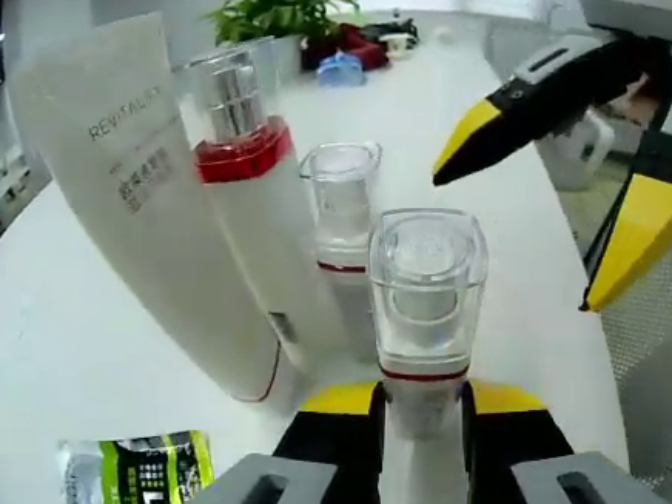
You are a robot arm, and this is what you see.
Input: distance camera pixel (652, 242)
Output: approx. 62 mm
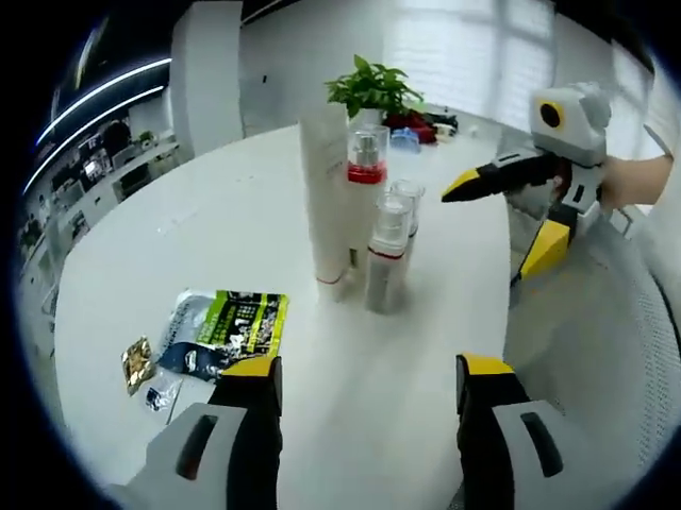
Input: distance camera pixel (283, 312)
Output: approx. 224 mm
